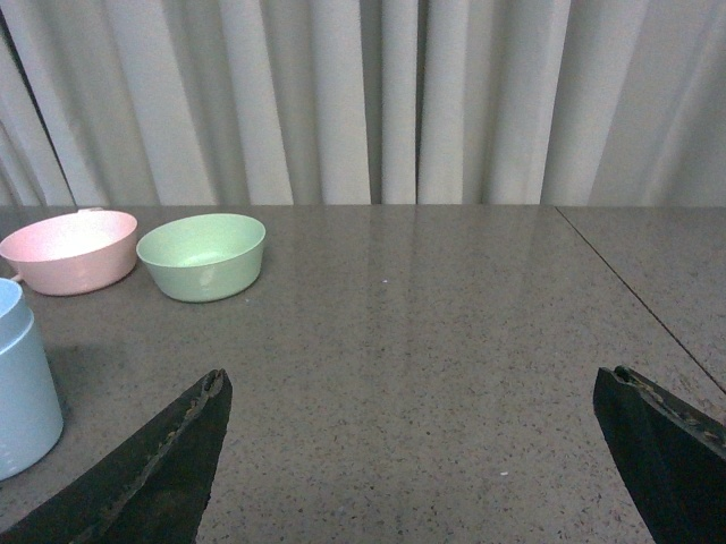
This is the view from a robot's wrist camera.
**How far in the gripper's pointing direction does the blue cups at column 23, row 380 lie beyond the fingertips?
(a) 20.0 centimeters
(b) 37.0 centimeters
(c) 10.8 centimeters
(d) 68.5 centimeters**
c

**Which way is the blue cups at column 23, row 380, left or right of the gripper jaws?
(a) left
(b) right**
a

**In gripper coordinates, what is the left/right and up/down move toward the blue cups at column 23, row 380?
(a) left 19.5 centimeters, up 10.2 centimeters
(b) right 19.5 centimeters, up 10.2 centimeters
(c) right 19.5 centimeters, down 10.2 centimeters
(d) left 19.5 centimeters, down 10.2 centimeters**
d

